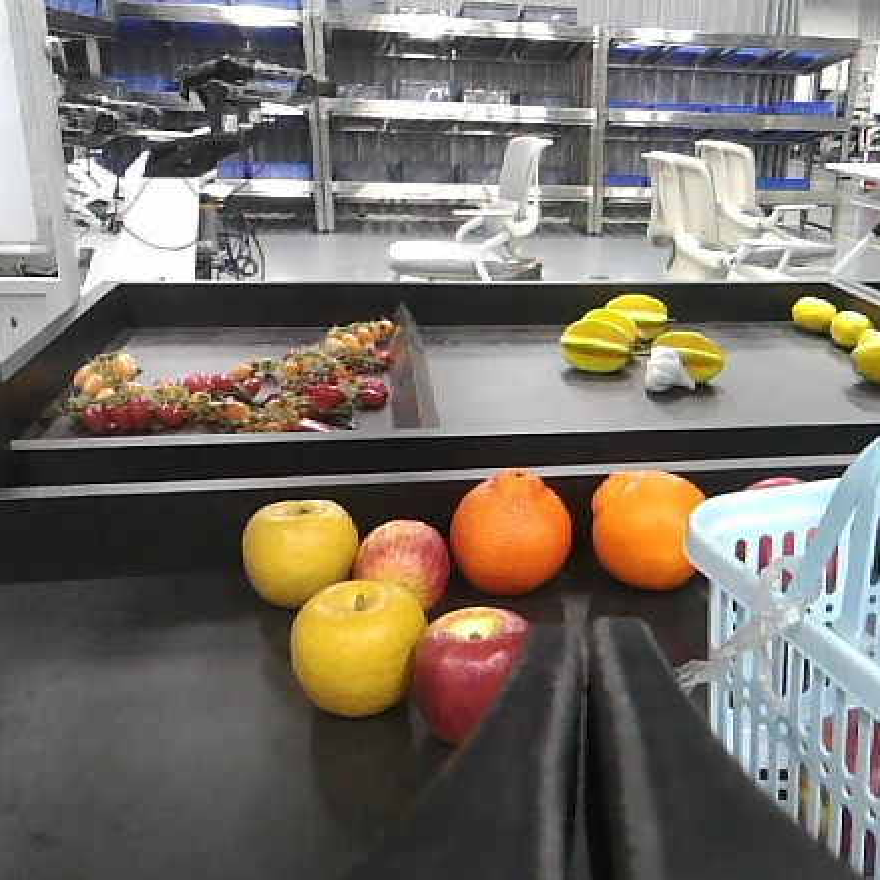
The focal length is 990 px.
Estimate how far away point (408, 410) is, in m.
1.116
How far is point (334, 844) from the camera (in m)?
0.510
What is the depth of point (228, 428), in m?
1.083
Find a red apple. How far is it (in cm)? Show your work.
Location: (473, 647)
Edges: (430, 727), (490, 606)
Size in the image = √((490 − 430)² + (727 − 606)²) = 135 px
Actual size ≈ 7.8 cm
Distance = focal length × actual size / size in the image = 990 × 7.8 / 135 = 57.2 cm
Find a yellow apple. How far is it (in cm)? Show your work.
Location: (298, 543)
Edges: (250, 576), (346, 515)
Size in the image = √((346 − 250)² + (576 − 515)²) = 114 px
Actual size ≈ 7.9 cm
Distance = focal length × actual size / size in the image = 990 × 7.9 / 114 = 68.6 cm
